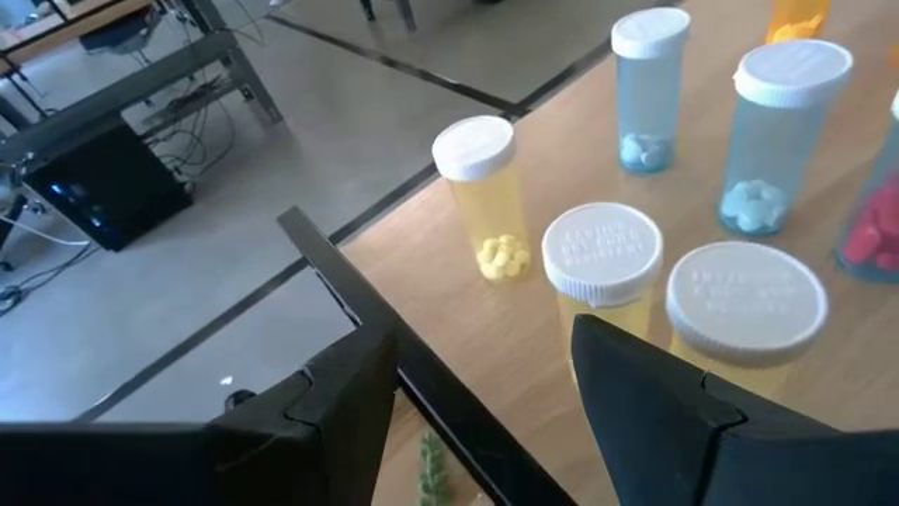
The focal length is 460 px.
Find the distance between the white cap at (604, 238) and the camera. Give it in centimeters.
10.9 centimeters.
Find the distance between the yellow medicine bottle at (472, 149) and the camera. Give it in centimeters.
14.5 centimeters.
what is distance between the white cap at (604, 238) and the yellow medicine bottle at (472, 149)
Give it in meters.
0.055 meters.
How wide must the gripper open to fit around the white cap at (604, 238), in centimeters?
2.7 centimeters.
